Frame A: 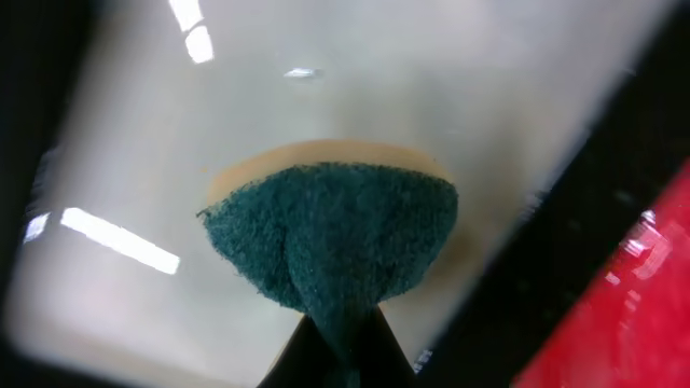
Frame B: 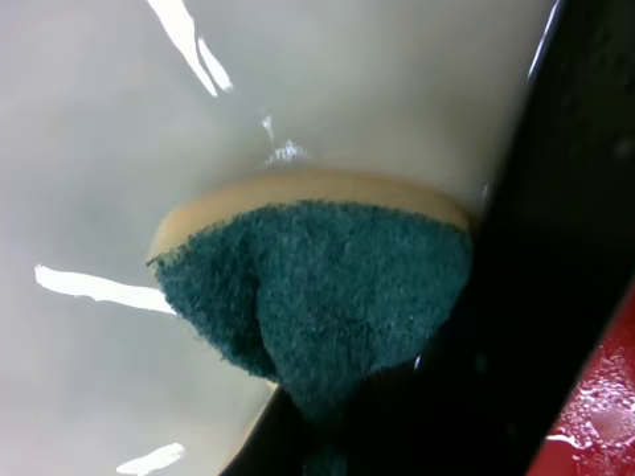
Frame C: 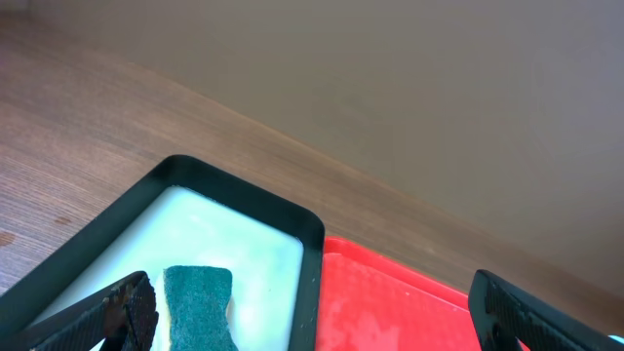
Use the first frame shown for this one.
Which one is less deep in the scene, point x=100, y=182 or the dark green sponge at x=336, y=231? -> dark green sponge at x=336, y=231
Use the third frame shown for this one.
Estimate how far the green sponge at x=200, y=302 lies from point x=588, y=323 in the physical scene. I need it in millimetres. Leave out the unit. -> 673
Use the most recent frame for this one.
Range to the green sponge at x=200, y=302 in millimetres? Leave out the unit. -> 234
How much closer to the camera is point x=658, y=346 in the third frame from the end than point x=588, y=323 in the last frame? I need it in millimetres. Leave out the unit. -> 375
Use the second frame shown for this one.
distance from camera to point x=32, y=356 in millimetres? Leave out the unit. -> 123
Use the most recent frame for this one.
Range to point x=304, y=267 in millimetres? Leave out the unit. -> 338
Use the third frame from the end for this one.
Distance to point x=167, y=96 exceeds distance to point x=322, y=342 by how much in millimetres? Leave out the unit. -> 47
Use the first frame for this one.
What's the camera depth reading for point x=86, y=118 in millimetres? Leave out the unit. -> 121
